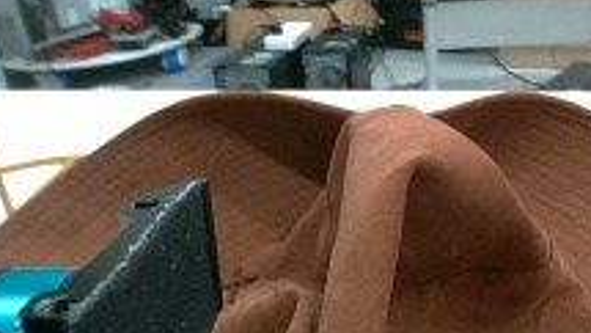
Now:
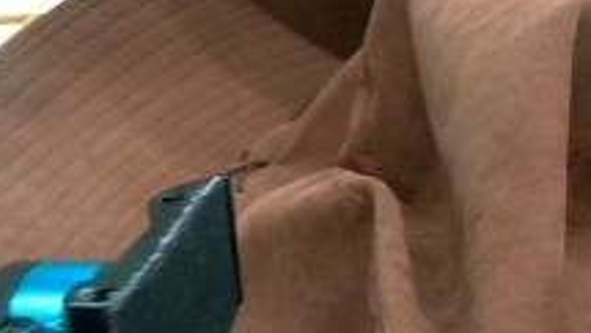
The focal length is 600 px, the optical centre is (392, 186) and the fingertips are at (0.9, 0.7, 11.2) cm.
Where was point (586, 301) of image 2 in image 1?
out of view
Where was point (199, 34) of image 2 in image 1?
[204, 171]
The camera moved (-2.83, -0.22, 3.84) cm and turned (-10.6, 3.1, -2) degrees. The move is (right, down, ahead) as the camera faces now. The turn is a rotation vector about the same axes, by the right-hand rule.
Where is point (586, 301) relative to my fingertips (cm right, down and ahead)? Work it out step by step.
In image 1: out of view, so can't triangulate
Estimated depth ≈ 13.9 cm
Right of the camera = (x - centre x) · depth / focal length = (586 - 392) · 13.9 / 600 = 4.5 cm
Down from the camera = (y - centre y) · depth / focal length = (301 - 186) · 13.9 / 600 = 2.7 cm
Offset = (right, down, depth) - fingertips = (4.5, 2.7, 13.9) - (0.9, 0.7, 11.2) = (3.6, 2.0, 2.7) cm
Is that point where the fingertips would close? no
